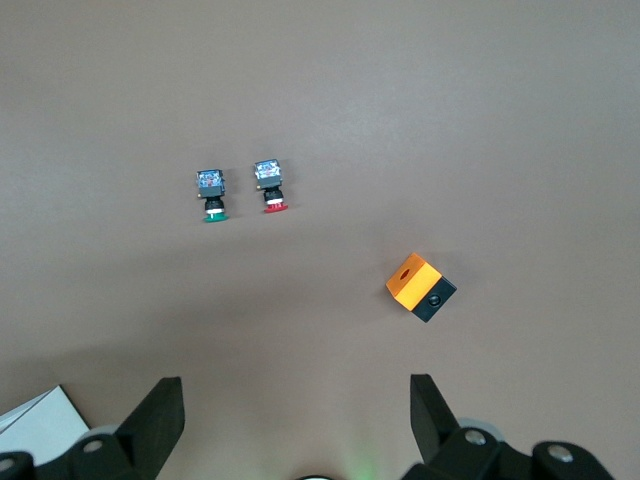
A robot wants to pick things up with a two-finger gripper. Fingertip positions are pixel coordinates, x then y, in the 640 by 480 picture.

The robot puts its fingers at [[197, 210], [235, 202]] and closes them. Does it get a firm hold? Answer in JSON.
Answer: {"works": true}

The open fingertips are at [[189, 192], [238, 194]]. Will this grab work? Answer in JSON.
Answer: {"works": true}

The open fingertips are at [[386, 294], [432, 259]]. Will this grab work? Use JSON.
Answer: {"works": true}

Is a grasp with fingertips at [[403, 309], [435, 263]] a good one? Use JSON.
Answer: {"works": true}

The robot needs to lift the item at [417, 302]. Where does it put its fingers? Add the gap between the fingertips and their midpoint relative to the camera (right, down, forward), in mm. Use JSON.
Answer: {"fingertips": [[401, 308], [440, 266]], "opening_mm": 89, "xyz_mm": [153, 71, 602]}

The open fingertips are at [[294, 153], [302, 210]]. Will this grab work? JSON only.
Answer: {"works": false, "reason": "misses"}

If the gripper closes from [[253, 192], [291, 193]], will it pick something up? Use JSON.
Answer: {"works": true}

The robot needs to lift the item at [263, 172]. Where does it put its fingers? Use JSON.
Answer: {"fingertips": [[255, 188], [289, 182]]}

